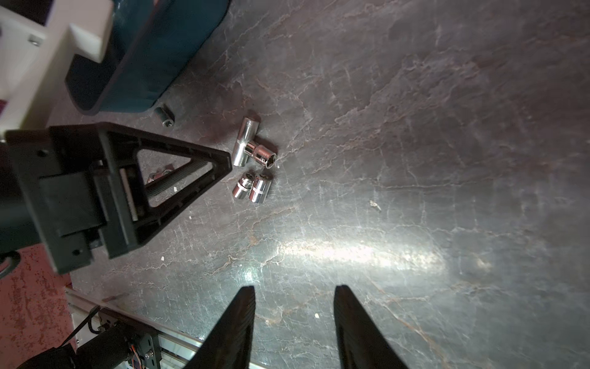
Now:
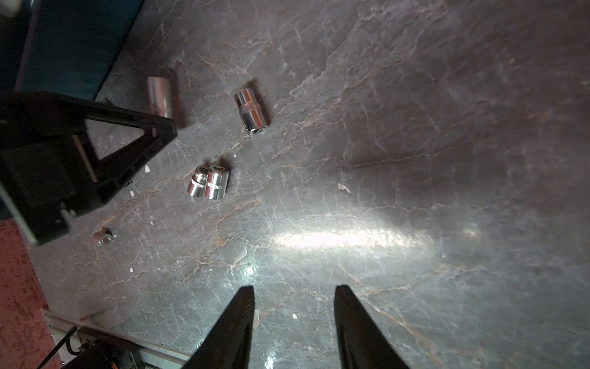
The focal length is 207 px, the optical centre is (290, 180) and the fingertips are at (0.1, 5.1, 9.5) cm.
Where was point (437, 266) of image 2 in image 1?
[454, 282]
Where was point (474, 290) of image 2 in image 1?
[487, 306]
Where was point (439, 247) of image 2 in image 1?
[458, 265]
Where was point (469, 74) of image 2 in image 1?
[493, 124]
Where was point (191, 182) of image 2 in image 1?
[237, 185]
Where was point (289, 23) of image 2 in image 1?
[341, 64]
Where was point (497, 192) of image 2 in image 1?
[512, 223]
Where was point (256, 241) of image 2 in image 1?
[288, 243]
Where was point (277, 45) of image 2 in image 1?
[328, 80]
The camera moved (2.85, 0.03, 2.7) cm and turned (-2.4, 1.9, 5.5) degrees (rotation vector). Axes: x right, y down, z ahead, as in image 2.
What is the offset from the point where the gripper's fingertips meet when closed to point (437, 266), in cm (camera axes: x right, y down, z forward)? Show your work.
Match in image 1: (454, 282)
Lens distortion: small
With the camera's turn undone = (454, 282) rotated by (2.4, -1.9, -5.5) degrees = (449, 254)
Parallax in x = 449 - 437 = 12 px
Pixels from centre = 449 - 290 = 159 px
Depth = (focal length * move right - pixels from centre * move ahead) / parallax = (207 * 2.85 - 159 * 2.7) / 12 = (589.95 - 429.3) / 12 = 160.65 / 12 = 13.4 cm
Right of the camera ~ 9.5 cm
Down from the camera ~ 5.2 cm
Offset = (right, down, depth) - fingertips = (9.5, 5.2, 13.4) - (0.1, 5.1, 9.5) = (9.4, 0.1, 3.9) cm
Between the fingers? no
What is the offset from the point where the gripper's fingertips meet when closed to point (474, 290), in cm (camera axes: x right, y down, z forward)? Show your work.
Match in image 1: (487, 306)
Lens distortion: small, but non-square pixels can throw off triangulation
Depth ~ 13.2 cm
Right of the camera ~ 11.7 cm
Down from the camera ~ 6.5 cm
Offset = (right, down, depth) - fingertips = (11.7, 6.5, 13.2) - (0.1, 5.1, 9.5) = (11.6, 1.4, 3.7) cm
Between the fingers? no
